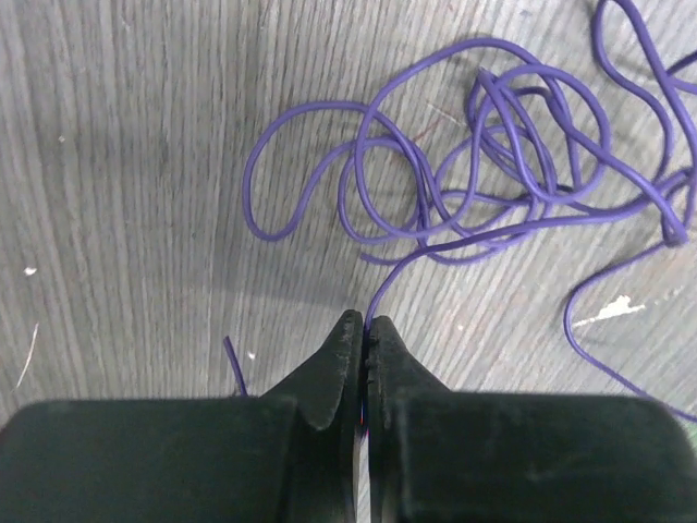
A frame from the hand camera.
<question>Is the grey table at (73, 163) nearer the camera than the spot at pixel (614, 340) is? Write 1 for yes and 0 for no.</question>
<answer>1</answer>
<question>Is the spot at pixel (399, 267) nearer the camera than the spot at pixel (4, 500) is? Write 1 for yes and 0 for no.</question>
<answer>0</answer>
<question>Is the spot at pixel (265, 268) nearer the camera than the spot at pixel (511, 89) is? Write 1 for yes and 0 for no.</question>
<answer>0</answer>
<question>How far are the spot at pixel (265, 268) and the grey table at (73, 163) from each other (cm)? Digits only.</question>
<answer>5.8</answer>
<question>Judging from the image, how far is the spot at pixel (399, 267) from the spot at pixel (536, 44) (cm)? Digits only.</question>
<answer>6.7</answer>
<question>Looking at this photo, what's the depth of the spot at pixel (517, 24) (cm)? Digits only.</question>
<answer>10.4</answer>
